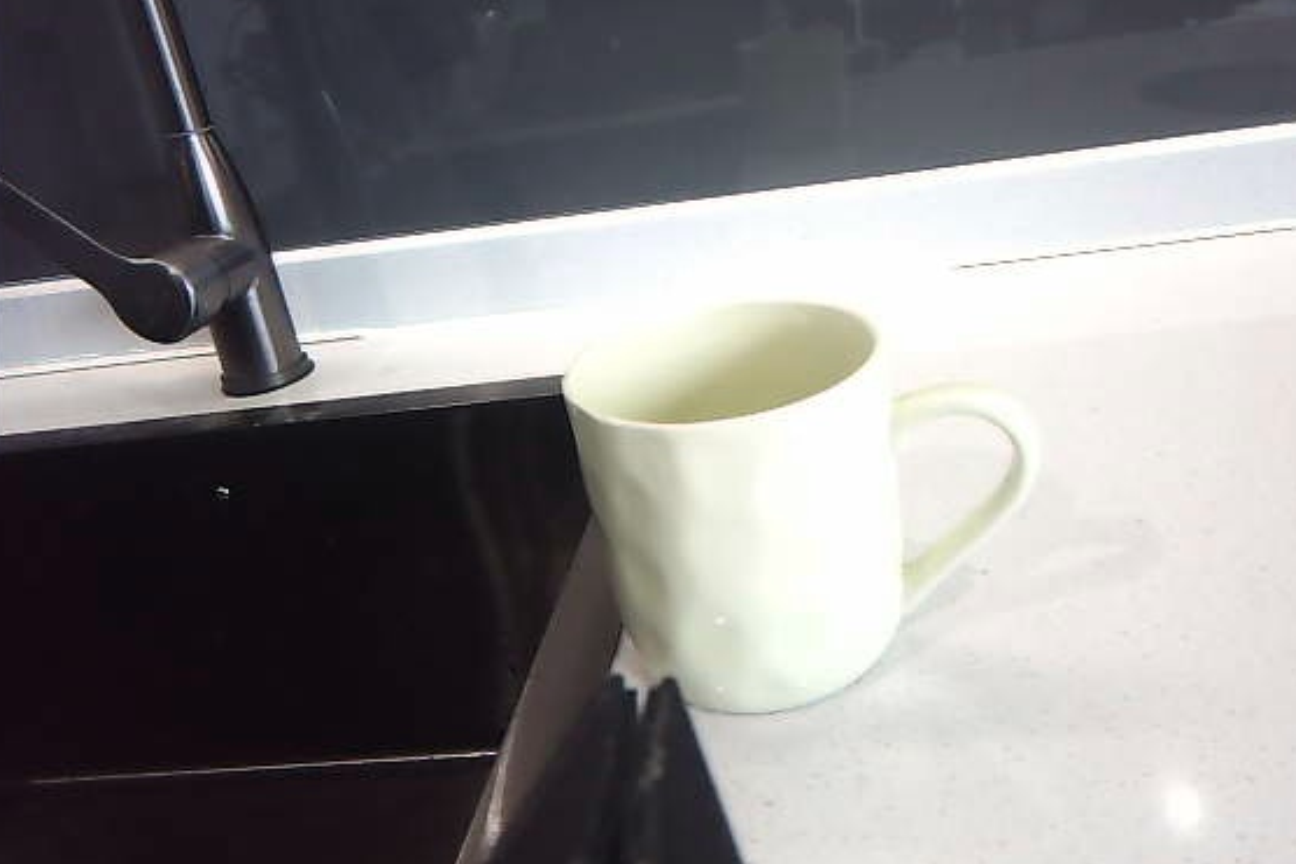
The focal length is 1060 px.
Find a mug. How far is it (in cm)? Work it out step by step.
Pixel: (742, 501)
Opposite edges: (609, 547), (1033, 428)
Apparent size = √((1033 - 609)² + (547 - 428)²) = 440 px
Actual size ≈ 11.9 cm
Depth = focal length · actual size / apparent size = 1060 · 11.9 / 440 = 28.7 cm
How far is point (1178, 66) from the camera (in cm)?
59.1
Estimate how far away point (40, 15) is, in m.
0.610
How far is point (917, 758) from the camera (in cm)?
26.7
